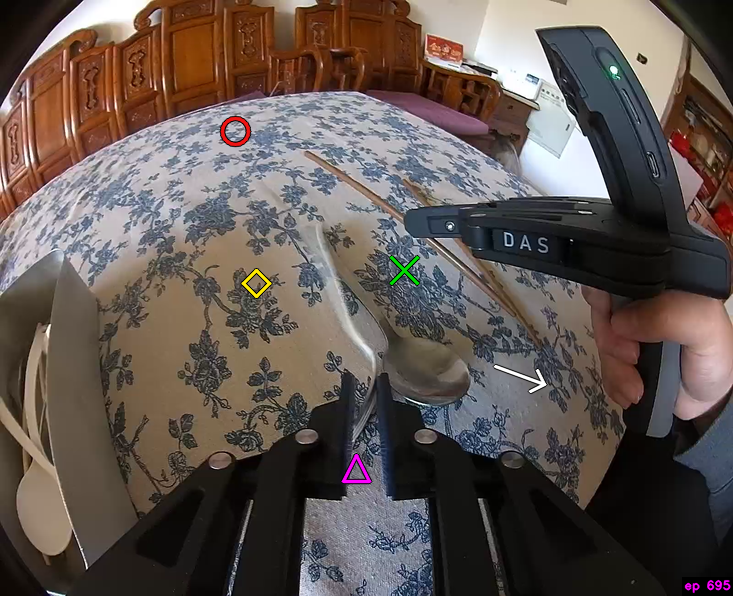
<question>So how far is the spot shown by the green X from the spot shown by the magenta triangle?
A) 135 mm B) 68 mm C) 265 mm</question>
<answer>A) 135 mm</answer>
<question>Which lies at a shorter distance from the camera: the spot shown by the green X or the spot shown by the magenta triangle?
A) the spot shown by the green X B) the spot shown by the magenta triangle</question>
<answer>B) the spot shown by the magenta triangle</answer>
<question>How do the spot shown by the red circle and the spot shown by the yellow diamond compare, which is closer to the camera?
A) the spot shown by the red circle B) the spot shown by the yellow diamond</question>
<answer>B) the spot shown by the yellow diamond</answer>
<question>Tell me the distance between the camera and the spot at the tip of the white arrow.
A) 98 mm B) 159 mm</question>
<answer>B) 159 mm</answer>
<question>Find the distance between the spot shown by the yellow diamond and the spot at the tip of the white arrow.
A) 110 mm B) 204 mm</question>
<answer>B) 204 mm</answer>
